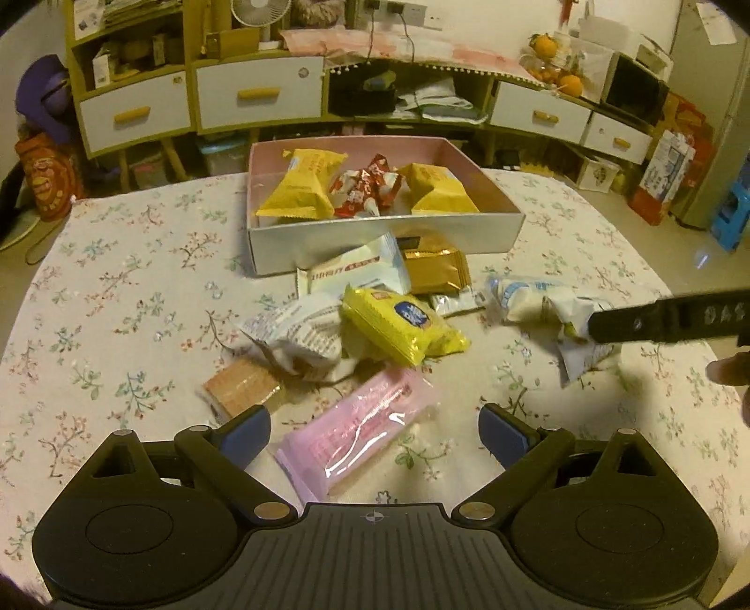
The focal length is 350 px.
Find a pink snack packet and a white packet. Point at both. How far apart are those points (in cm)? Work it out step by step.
Pink snack packet: pixel (316, 456), depth ~ 17.7 cm
White packet: pixel (376, 263), depth ~ 26.7 cm
Difference in the image plane ~ 12.2 cm
Depth difference = 26.7 - 17.7 = 9.0 cm
Total distance = sqrt(difference in the image plane**2 + depth difference**2) = sqrt(12.2**2 + 9.0**2) = 15.2 cm
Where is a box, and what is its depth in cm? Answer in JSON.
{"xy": [282, 246], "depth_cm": 26.3}
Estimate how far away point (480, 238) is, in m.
0.312
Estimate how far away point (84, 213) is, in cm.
32.9
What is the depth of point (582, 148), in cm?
120.0
